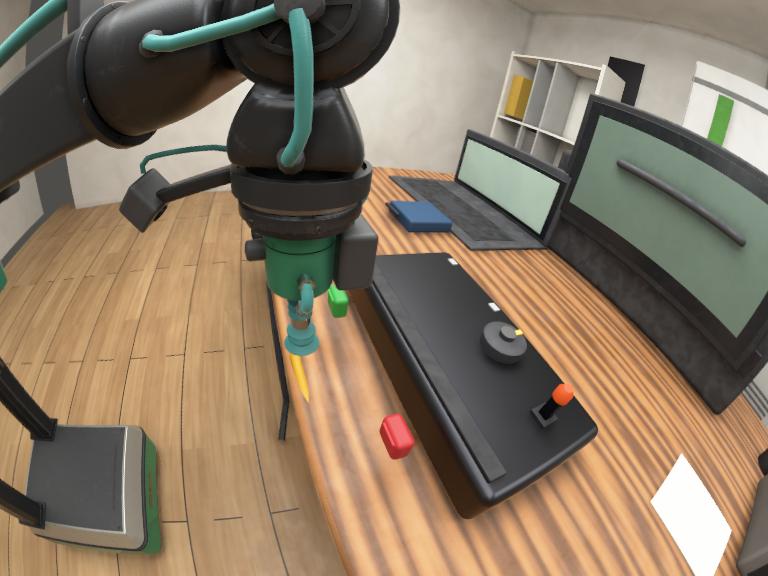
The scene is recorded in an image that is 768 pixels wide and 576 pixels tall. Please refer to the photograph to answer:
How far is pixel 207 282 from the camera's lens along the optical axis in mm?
1838

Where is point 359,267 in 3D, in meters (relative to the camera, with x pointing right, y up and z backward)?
(-0.014, 0.011, -0.172)

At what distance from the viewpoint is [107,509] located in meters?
0.515

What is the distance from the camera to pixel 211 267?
1.970 meters

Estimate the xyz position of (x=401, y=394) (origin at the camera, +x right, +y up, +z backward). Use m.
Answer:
(0.029, -0.175, -0.495)

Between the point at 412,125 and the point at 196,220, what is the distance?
2.646m

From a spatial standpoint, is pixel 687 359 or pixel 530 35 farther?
pixel 530 35

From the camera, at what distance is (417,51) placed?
2843 mm

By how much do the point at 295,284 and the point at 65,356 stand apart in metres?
2.007

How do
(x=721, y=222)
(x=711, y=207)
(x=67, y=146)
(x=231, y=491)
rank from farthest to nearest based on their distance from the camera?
(x=231, y=491)
(x=711, y=207)
(x=721, y=222)
(x=67, y=146)

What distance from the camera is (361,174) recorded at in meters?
0.131

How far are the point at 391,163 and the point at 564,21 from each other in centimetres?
305.4

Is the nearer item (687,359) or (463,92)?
(687,359)

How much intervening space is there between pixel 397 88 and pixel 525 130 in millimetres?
1505

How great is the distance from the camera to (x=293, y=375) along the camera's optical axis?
0.523 m

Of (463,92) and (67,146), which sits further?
(463,92)

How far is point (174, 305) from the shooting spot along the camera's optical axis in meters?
1.609

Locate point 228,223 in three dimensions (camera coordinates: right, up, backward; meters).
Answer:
(-1.379, 0.572, -2.504)

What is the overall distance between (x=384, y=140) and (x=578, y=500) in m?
3.741

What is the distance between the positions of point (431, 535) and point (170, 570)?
3.467 ft

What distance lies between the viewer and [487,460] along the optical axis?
1.107 feet

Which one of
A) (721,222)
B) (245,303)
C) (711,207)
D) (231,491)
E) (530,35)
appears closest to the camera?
(721,222)

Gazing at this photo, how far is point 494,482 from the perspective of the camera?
12.59 inches
